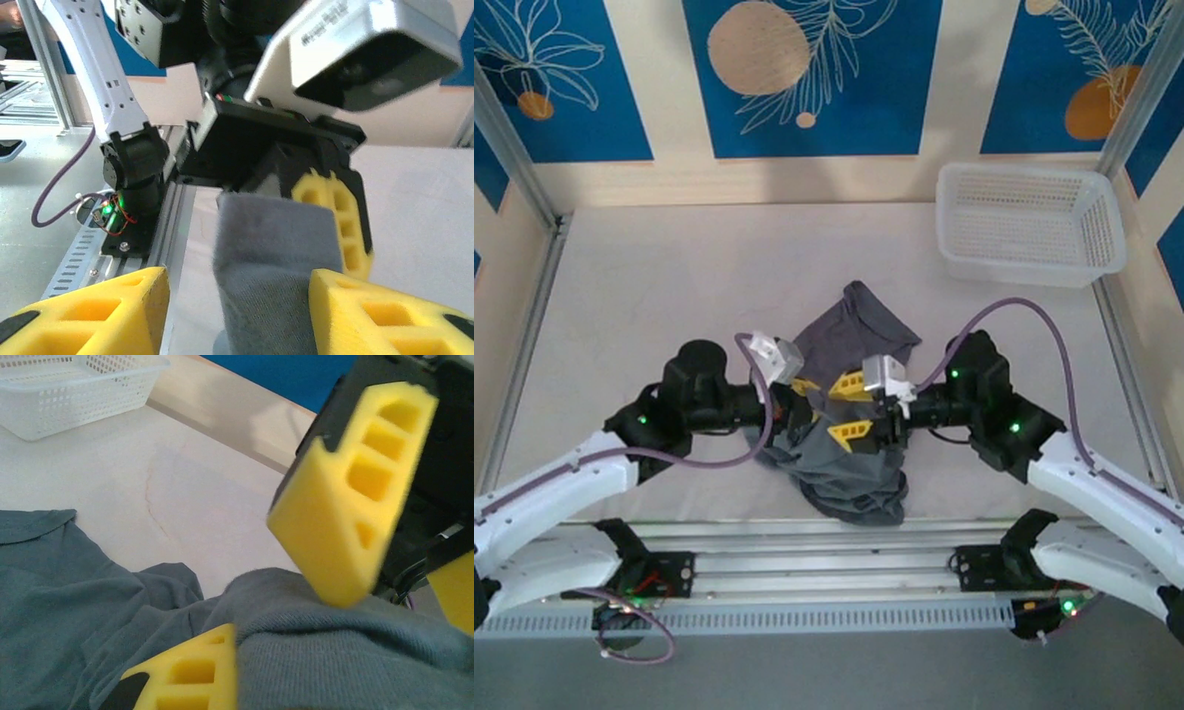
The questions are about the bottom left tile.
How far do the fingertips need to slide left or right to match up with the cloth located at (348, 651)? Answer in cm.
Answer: 2.0 right
